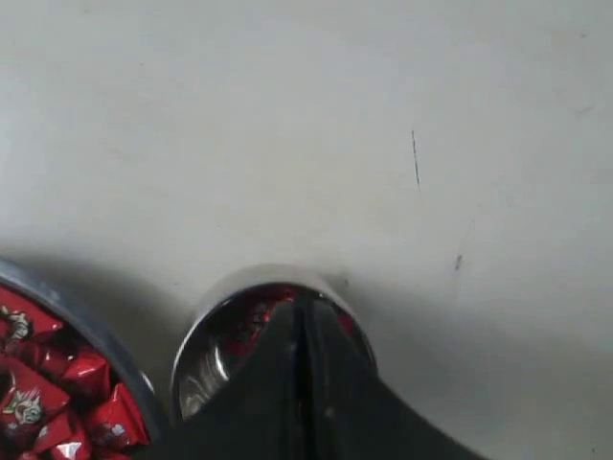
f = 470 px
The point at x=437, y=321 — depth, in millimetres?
About 236 mm.
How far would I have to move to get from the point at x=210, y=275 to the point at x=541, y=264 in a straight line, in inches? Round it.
About 7 in.
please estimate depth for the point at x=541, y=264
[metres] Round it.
About 0.24 m.
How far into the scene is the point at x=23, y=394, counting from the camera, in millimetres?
About 192 mm.
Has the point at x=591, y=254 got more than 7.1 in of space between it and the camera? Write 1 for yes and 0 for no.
1
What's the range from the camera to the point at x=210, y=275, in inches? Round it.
About 9 in.
